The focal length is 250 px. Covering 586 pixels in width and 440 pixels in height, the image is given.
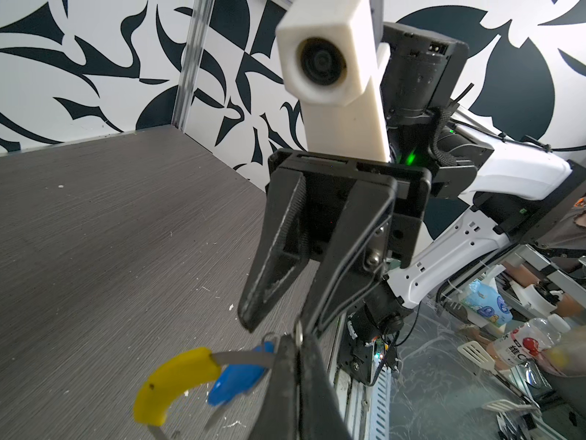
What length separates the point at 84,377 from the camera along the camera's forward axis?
0.311m

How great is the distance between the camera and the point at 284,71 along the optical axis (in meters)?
0.102

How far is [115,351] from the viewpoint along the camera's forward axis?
1.118 ft

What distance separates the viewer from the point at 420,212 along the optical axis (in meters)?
0.136

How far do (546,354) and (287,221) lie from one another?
1577mm

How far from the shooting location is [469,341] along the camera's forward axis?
2.291 feet

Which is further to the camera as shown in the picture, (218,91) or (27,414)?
(218,91)

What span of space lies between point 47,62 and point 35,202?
25.9cm

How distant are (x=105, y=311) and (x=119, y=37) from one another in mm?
560

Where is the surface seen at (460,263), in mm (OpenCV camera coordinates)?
(282, 67, 412)

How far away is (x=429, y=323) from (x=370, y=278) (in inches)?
26.56

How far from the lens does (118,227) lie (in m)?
0.468

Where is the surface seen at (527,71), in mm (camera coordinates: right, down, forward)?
(507, -299, 509)

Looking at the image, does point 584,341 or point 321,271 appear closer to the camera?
point 321,271

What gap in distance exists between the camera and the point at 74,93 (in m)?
0.537

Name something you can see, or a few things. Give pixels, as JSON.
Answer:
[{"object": "keyring", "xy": [176, 375]}]

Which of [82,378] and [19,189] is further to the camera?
[19,189]

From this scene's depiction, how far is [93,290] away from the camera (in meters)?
0.378
